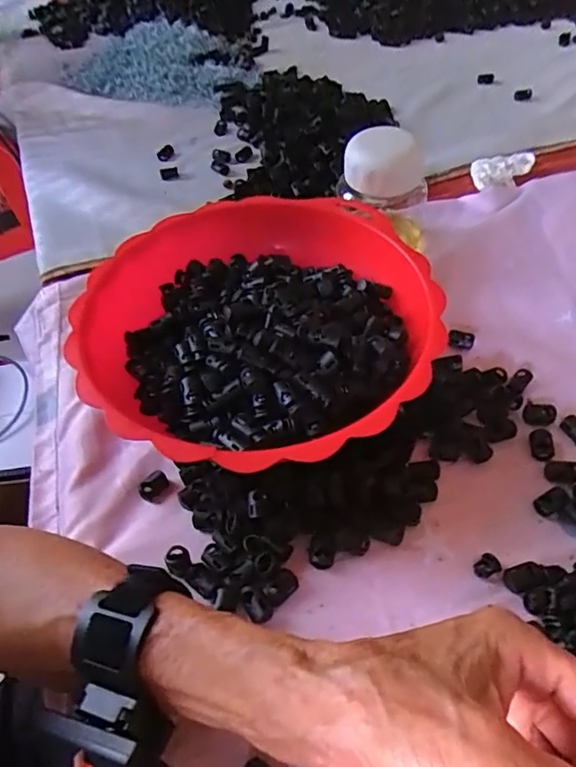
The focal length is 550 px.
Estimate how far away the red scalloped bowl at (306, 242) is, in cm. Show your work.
Edges: (66, 337), (447, 337)
True size ≈ 27.2 cm
Apparent size = 447 - 66 = 381 px
Distance = focal length · true size / apparent size = 550 · 27.2 / 381 = 39.3 cm
